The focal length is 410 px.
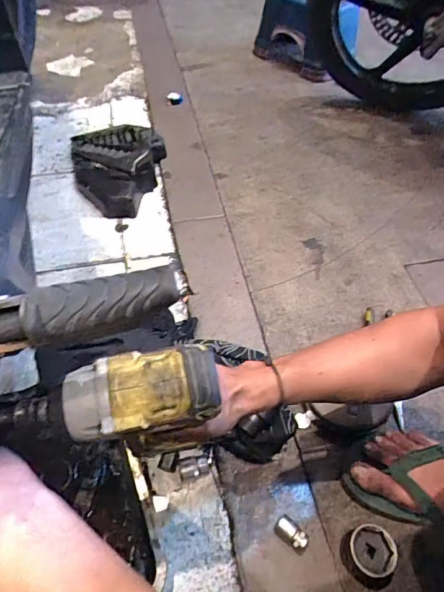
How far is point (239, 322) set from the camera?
695 mm

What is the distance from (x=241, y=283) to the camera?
747mm

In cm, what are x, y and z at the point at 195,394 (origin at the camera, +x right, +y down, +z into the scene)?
(-1.9, 7.0, 29.3)

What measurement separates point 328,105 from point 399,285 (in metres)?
0.613

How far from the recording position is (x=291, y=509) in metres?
0.531

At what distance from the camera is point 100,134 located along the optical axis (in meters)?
0.979

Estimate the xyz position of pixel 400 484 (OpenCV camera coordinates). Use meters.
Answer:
(0.223, 0.236, 0.513)

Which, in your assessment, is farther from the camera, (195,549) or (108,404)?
(195,549)

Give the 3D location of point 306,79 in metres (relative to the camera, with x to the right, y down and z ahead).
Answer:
(0.238, -0.613, 1.163)

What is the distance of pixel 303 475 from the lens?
55.4cm

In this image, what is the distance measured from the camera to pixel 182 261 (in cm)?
77.7

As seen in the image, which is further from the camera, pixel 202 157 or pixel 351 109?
pixel 351 109

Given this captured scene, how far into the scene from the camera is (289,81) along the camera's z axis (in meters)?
1.203

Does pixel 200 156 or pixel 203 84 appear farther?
pixel 203 84

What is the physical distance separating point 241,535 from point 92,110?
105.4 centimetres

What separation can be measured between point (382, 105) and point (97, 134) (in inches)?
28.98

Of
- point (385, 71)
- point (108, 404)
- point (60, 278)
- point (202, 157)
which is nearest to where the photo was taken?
point (108, 404)

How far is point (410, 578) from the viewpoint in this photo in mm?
491

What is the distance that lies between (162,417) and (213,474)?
306 mm

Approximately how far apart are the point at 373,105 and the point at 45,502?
1153 millimetres

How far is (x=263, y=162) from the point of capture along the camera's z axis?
952 millimetres

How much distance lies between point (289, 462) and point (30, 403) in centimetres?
37.8

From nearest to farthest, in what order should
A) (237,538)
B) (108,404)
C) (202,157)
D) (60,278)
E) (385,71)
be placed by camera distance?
(108,404) < (237,538) < (60,278) < (202,157) < (385,71)
